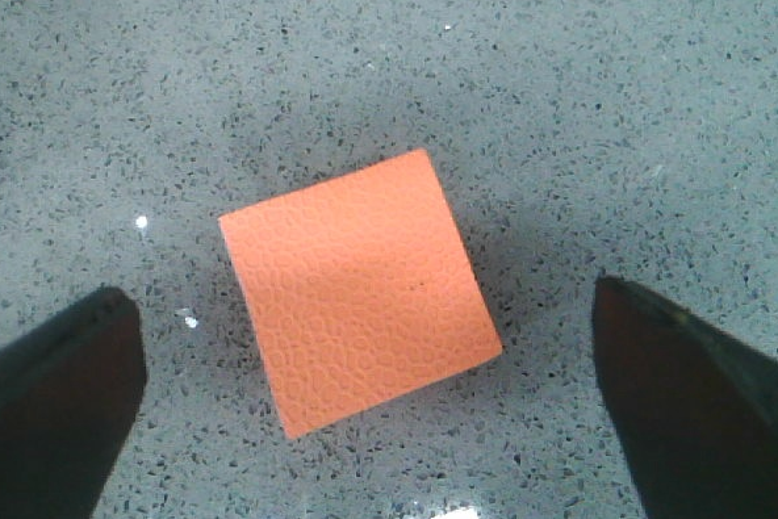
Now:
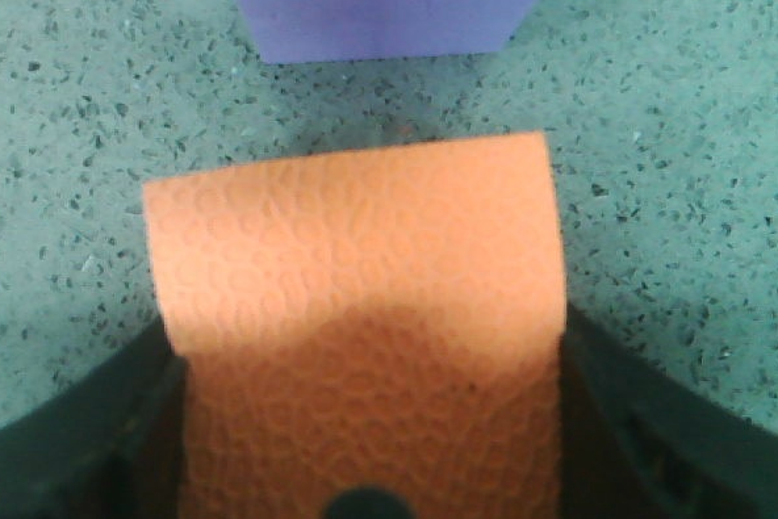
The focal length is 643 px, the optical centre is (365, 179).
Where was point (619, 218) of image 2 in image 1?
[16, 323]
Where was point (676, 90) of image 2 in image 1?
[63, 225]
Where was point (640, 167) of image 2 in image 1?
[34, 284]
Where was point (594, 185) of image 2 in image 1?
[0, 301]
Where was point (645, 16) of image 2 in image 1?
[44, 176]
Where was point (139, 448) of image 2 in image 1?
on the gripper
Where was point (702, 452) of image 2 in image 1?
on the gripper
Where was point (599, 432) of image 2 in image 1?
on the gripper
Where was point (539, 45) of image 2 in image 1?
out of view
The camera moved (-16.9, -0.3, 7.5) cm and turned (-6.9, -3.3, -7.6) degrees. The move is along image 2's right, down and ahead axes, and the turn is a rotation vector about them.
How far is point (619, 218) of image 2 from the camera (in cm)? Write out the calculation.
Match in image 1: (16, 323)
Lens distortion: small
With the camera's turn undone = (16, 323) rotated by (6.9, 3.3, 7.6) degrees = (57, 198)
Shift in x = 57 − 619 = -562 px
Pixels from centre = 57 − 365 = -308 px
Depth = (focal length × move right − pixels from centre × move ahead) / shift = (643 × (-16.9) − (-308) × 7.5) / (-562) = (-10866.7 − (-2310)) / (-562) = -8556.7 / (-562) = 15.2 cm
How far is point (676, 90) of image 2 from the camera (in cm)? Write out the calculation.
Match in image 1: (63, 225)
Lens distortion: small
With the camera's turn undone = (63, 225) rotated by (6.9, 3.3, 7.6) degrees = (108, 110)
Shift in x = 108 − 676 = -568 px
Pixels from centre = 108 − 365 = -257 px
Depth = (focal length × move right − pixels from centre × move ahead) / shift = (643 × (-16.9) − (-257) × 7.5) / (-568) = (-10866.7 − (-1927.5)) / (-568) = -8939.2 / (-568) = 15.7 cm
